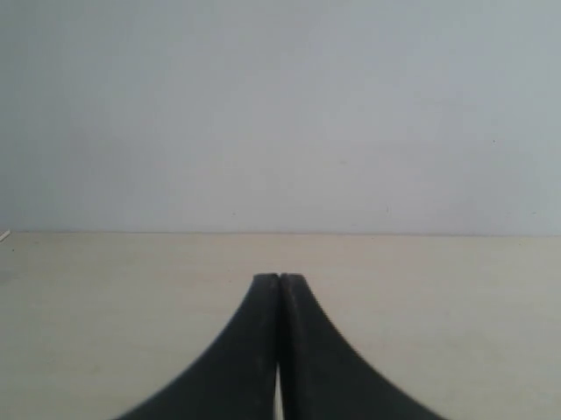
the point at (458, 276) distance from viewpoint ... 59.6 centimeters
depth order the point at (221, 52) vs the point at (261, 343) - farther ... the point at (221, 52)
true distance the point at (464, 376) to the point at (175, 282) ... 35.2 centimeters
